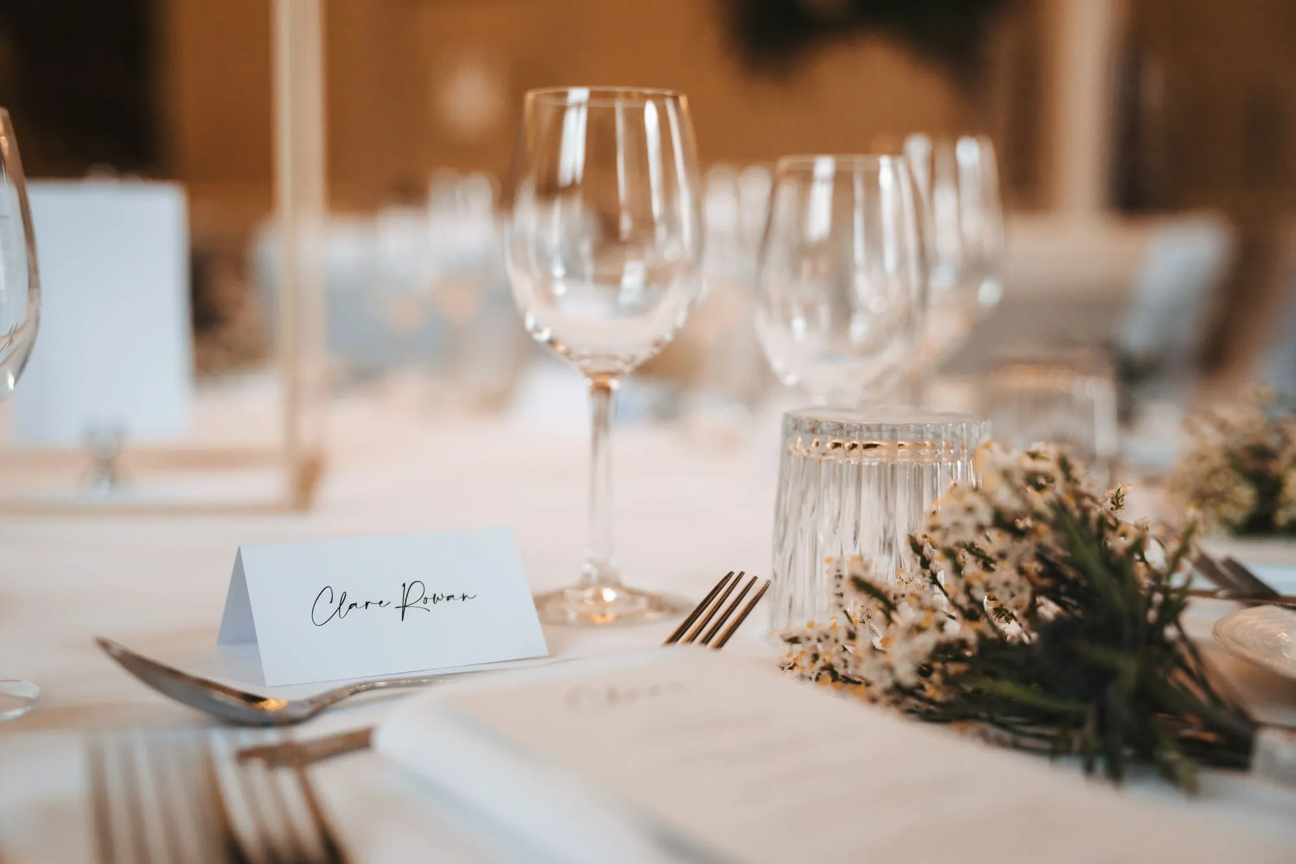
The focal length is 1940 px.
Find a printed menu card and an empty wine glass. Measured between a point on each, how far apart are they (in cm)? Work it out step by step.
Printed menu card: pixel (758, 777), depth ≈ 48.8 cm
Empty wine glass: pixel (602, 278), depth ≈ 74.3 cm
Offset across the image ≈ 15.3 cm
Depth offset = 74.3 − 48.8 = 25.5 cm
Total distance = √(offset across the image² + depth offset²) = √(15.3² + 25.5²) = 29.7 cm
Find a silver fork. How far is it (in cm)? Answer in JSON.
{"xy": [685, 632], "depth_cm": 69.5}
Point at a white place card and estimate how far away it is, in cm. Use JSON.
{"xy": [382, 606], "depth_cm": 65.5}
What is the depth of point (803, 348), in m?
0.877
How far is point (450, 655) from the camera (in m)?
0.653
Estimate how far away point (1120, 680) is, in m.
0.524
